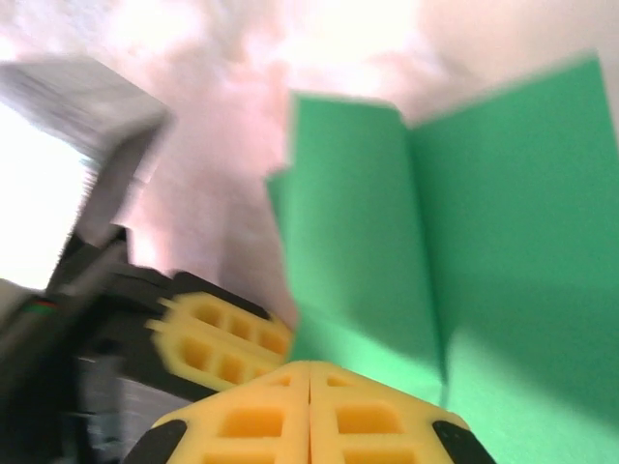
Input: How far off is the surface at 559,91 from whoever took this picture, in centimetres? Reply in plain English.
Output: Along the camera's viewing axis, the surface at 559,91 is 7.2 cm out.
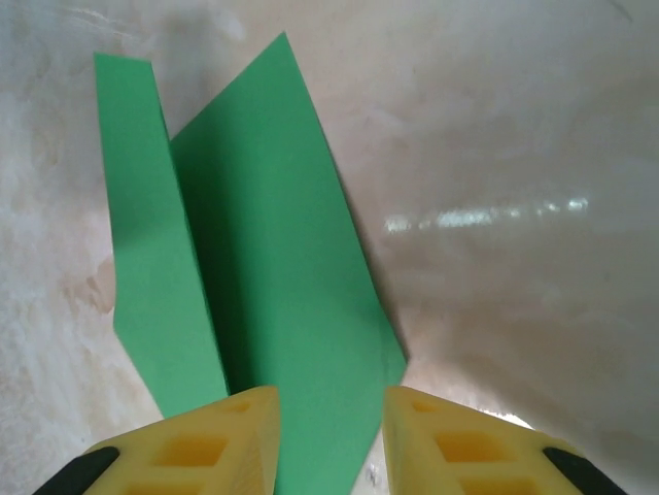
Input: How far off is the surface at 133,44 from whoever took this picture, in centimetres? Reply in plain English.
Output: Along the camera's viewing axis, the surface at 133,44 is 16.1 cm out.
